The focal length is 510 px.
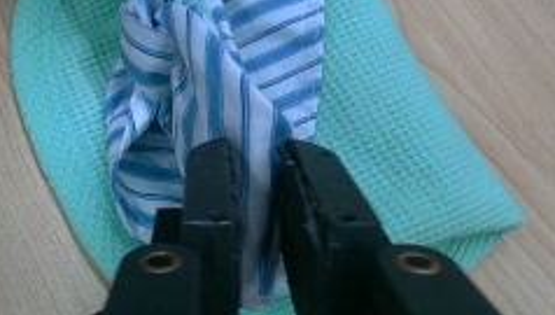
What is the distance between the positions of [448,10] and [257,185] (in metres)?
0.158

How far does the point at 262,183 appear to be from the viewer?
0.093 m

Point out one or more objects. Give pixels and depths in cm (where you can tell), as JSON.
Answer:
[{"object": "green towel", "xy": [397, 127], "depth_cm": 15.9}, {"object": "striped cloth", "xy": [222, 45]}]

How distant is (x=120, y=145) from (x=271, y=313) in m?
0.063

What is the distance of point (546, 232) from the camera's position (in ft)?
0.610

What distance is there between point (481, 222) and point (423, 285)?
0.336 feet

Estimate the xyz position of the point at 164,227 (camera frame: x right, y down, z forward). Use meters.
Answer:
(-0.017, 0.010, 0.074)

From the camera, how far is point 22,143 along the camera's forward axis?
14.2 cm

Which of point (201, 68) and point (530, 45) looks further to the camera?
point (530, 45)

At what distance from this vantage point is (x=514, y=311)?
0.169 metres

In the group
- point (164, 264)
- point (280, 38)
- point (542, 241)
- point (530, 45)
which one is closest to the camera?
point (164, 264)

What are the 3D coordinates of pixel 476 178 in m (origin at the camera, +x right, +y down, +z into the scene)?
(0.059, 0.006, 0.162)

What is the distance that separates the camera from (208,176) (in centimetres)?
8.1

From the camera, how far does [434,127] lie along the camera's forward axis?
0.163 m

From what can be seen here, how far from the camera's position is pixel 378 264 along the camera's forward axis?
6.7 cm

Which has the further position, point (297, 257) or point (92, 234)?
point (92, 234)

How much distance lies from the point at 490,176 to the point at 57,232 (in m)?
0.131

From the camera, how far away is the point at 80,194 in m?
0.140
